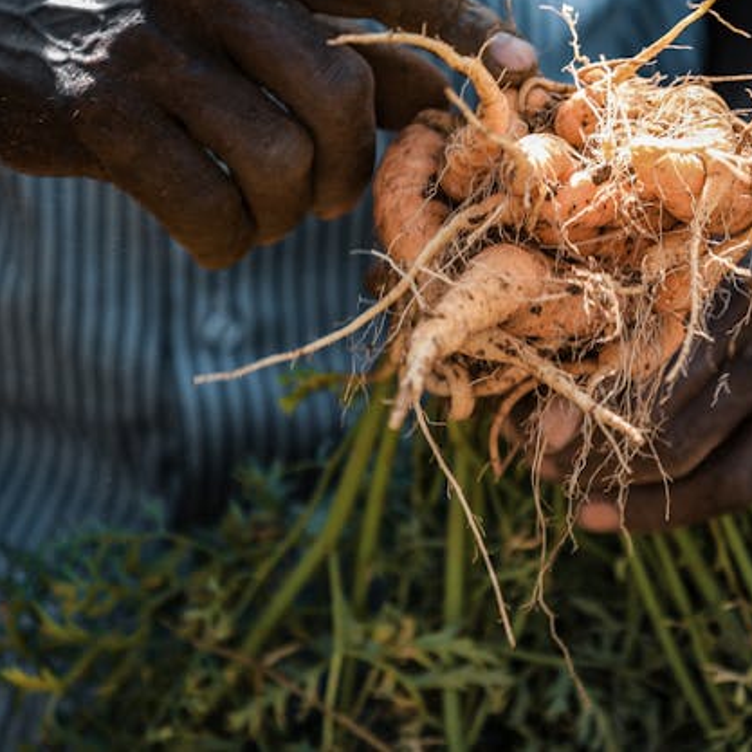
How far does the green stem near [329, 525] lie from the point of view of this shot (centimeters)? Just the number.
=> 66.3
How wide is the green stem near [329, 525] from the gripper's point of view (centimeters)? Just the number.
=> 0.6
